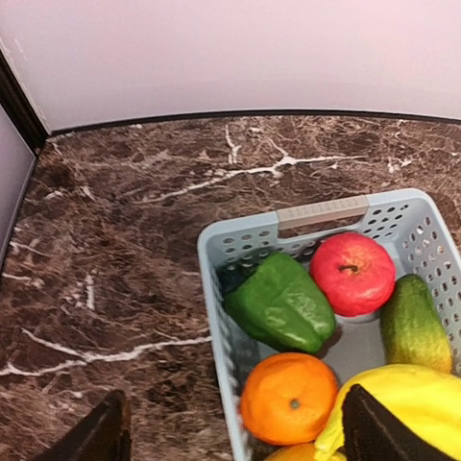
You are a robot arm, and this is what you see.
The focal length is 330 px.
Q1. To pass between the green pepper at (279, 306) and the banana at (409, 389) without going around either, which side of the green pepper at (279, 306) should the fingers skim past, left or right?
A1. right

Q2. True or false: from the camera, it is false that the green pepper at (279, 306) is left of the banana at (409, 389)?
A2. false

